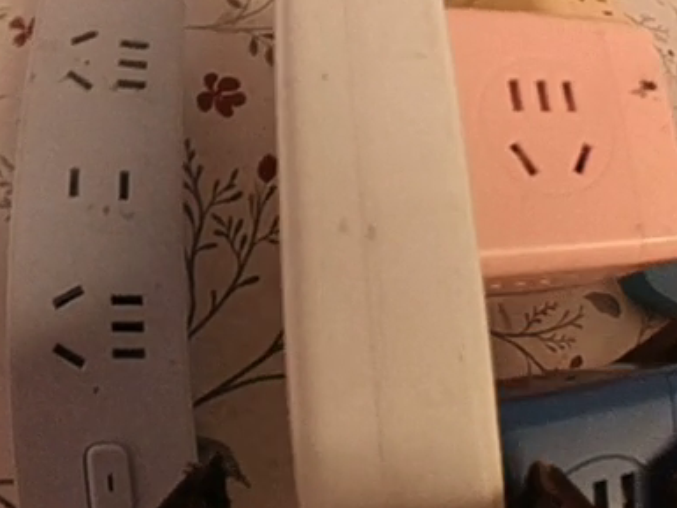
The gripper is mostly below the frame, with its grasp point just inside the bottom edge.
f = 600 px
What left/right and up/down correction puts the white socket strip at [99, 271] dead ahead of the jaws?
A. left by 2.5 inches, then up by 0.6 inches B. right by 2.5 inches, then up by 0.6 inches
A.
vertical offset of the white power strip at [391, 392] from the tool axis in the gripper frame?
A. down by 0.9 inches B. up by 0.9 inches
B.
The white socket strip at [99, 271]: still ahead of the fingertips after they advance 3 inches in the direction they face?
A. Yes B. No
B.
